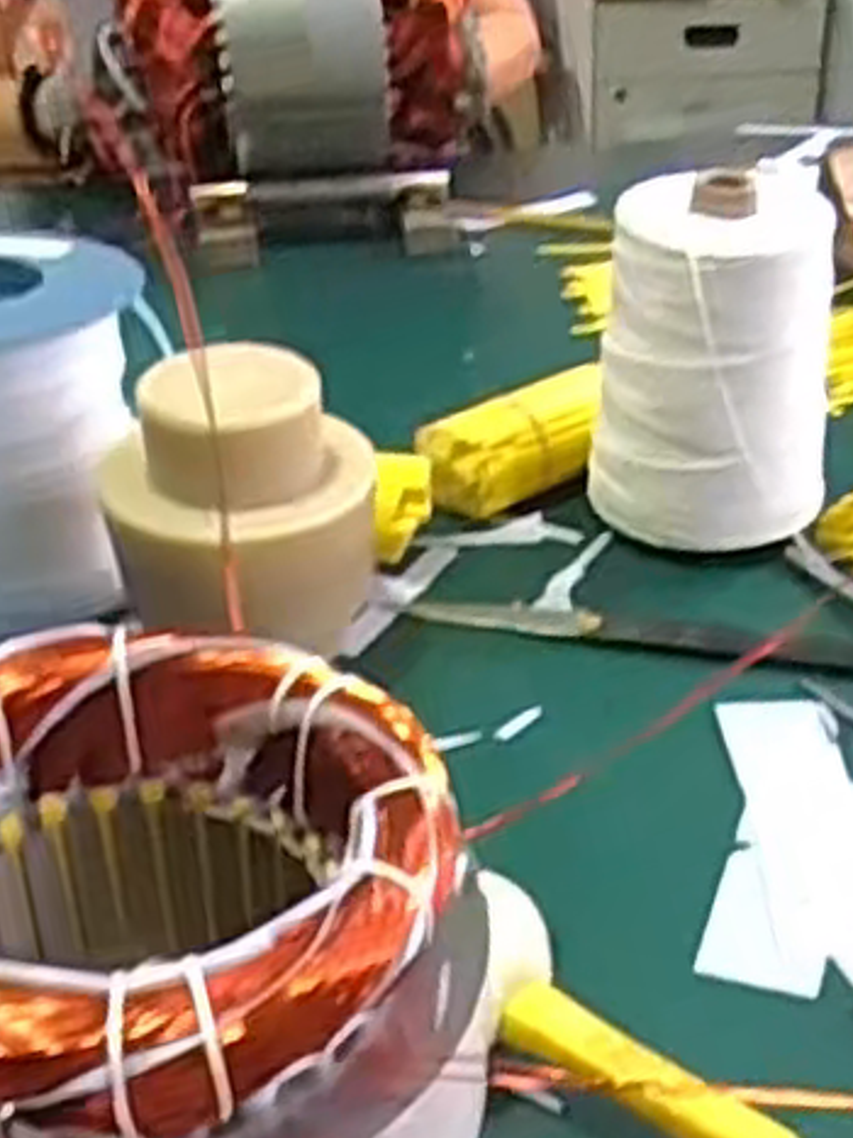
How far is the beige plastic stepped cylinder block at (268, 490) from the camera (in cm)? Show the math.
Opposite edges: (256, 342), (256, 637)
Actual span ≈ 12.3 cm
Span in the image = 637 - 342 = 295 px
Focal length ≈ 1560 px
Distance = focal length × actual span / span in the image = 1560 × 12.3 / 295 = 65.0 cm
